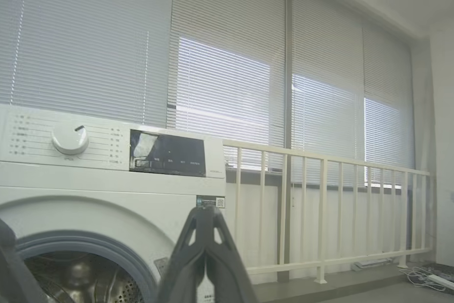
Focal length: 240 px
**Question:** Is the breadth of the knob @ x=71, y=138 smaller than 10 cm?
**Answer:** Yes.

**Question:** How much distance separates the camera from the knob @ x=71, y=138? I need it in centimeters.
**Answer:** ~38.3 cm.

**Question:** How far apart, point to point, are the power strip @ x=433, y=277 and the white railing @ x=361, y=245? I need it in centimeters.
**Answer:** ~56.5 cm.

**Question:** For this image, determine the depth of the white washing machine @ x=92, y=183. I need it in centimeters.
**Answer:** ~39.7 cm.

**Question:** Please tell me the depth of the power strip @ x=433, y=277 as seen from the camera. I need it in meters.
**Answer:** ~1.646 m.

